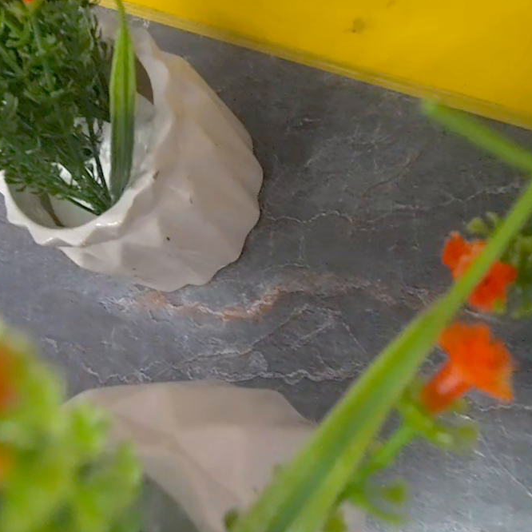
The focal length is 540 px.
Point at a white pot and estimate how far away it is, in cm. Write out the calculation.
Location: (181, 220)
Edge pixels: (73, 260), (223, 104)
Size in the image = sqrt((223 - 73)^2 + (260 - 104)^2) = 216 px
Real size: about 8.3 cm
Distance from the camera = focal length * real size / size in the image = 540 * 8.3 / 216 = 20.8 cm
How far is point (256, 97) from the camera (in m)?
0.261
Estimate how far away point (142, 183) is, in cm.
18.5
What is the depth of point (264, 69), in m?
0.261
